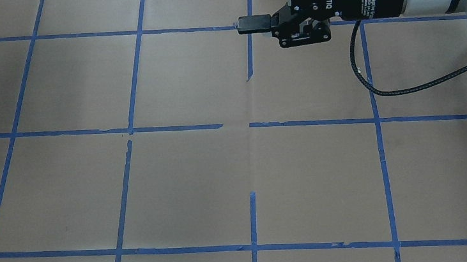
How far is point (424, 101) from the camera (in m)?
0.883
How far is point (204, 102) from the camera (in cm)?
91.0
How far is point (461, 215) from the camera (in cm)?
79.6
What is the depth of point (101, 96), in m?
0.932
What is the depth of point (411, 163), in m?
0.833
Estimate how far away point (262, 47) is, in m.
0.956
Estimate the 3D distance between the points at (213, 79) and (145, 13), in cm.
23.8
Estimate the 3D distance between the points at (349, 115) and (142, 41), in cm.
47.5
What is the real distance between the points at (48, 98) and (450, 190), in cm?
81.1
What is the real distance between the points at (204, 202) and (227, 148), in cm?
11.4
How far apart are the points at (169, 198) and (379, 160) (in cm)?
40.0
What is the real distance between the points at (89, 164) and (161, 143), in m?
0.145
